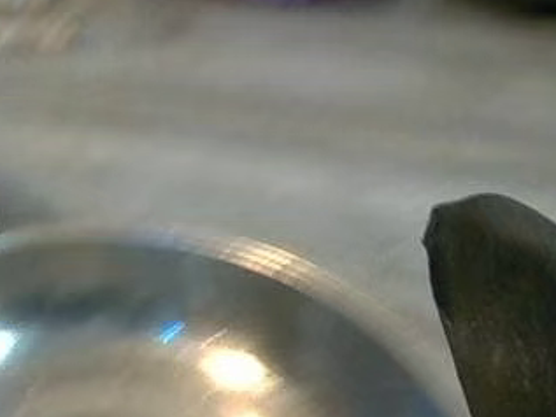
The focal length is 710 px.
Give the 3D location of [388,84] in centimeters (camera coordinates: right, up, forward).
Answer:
(5.5, 6.3, 37.5)

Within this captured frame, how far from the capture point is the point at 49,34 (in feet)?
1.277

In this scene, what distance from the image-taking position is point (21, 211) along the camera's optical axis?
243 mm

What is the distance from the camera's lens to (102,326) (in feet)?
0.555

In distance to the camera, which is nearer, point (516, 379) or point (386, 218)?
point (516, 379)

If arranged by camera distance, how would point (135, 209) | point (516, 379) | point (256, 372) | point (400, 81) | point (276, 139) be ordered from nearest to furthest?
1. point (516, 379)
2. point (256, 372)
3. point (135, 209)
4. point (276, 139)
5. point (400, 81)

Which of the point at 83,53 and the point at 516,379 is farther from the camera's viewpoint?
the point at 83,53

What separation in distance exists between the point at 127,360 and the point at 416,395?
6.6 centimetres

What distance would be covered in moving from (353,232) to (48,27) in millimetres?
233

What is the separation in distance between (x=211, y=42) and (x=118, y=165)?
15.8cm

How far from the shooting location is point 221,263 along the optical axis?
0.574ft

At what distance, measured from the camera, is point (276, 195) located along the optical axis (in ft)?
0.883

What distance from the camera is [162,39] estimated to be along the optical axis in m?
0.412

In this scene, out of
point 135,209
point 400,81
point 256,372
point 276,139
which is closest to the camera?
point 256,372

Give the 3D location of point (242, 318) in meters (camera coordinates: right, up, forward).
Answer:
(-0.009, -0.026, 0.172)

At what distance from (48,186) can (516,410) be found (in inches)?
8.32

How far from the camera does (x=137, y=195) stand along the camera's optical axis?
0.853 ft

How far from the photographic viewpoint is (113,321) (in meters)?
0.170

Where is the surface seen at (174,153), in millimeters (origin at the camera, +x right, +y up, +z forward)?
(-43, 23, 292)

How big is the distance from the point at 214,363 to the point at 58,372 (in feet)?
0.121

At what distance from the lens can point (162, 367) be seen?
6.61 inches

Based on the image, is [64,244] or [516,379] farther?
[64,244]

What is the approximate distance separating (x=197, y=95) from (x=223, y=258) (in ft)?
0.604
